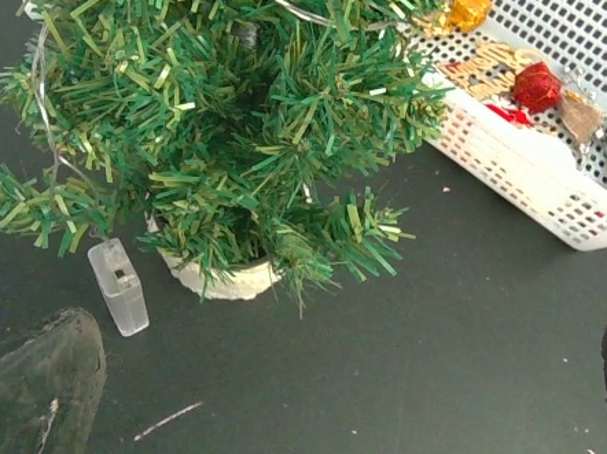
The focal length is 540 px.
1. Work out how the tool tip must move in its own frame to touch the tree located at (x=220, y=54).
Left 0.059 m / up 0.010 m / forward 0.152 m.
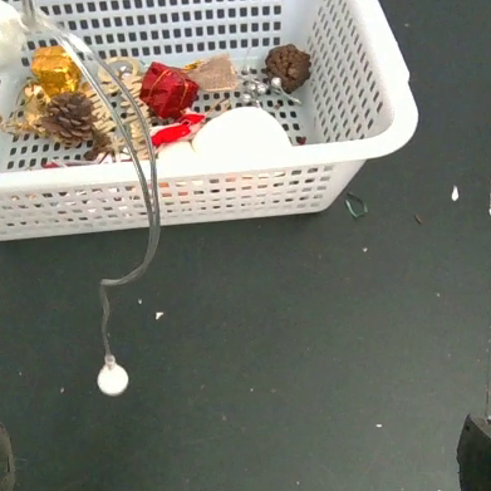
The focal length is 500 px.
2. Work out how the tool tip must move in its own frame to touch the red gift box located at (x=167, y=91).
Left 0.059 m / up 0.034 m / forward 0.353 m.
